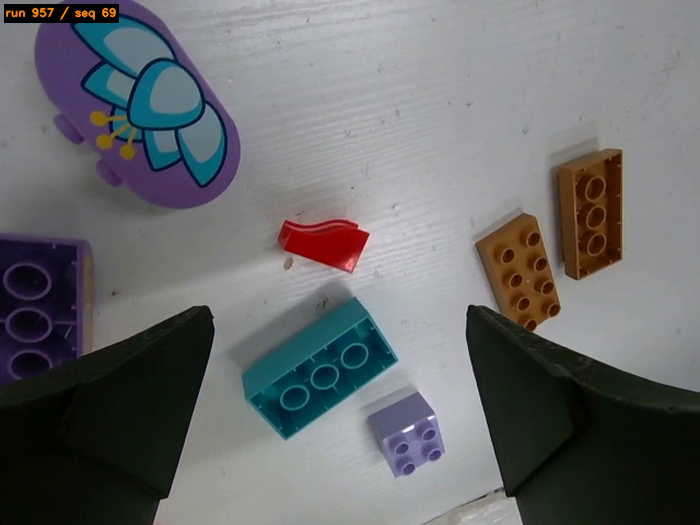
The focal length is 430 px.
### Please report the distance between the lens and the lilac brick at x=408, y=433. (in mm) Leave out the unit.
222

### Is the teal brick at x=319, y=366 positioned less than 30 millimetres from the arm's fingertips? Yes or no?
no

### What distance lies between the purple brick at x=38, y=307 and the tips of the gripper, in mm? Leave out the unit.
101

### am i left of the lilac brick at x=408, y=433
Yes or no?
yes

